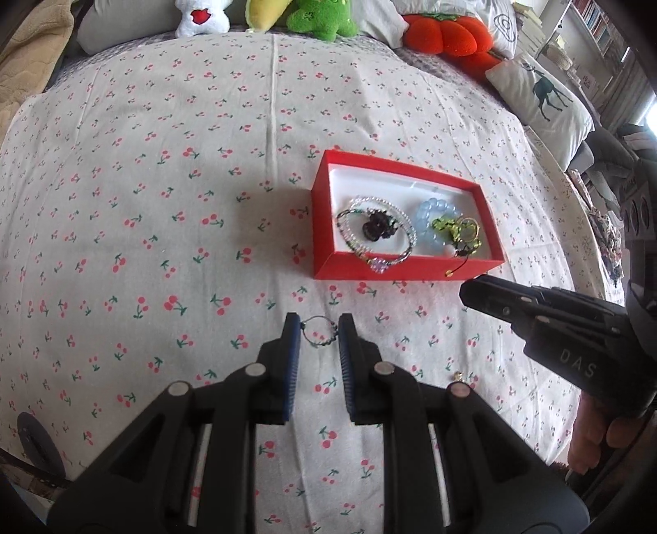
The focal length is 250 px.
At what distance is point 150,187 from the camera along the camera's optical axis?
7.75 inches

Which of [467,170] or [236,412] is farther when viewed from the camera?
[467,170]

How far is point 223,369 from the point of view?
6.13 inches

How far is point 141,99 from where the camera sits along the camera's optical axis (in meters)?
0.223

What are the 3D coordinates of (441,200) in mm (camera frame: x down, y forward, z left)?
(-56, 219, -120)

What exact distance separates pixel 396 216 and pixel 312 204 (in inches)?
3.05

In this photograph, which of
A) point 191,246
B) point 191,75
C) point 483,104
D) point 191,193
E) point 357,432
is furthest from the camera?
point 483,104

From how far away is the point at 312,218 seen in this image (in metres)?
0.228

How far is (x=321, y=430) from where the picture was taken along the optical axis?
0.155 meters

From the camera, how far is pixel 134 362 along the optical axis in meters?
0.139

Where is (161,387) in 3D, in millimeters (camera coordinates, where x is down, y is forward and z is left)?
(92, 138, 111)

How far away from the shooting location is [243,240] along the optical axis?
7.83 inches

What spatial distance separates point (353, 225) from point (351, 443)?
0.171m

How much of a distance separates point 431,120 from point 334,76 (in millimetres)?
174

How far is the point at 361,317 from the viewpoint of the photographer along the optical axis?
0.662 feet

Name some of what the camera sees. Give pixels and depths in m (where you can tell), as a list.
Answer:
- deer-print pillow (541, 98)
- orange cushion (447, 35)
- red box (403, 270): 0.198 m

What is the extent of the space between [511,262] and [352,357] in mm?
311

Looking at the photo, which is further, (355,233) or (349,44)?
(349,44)
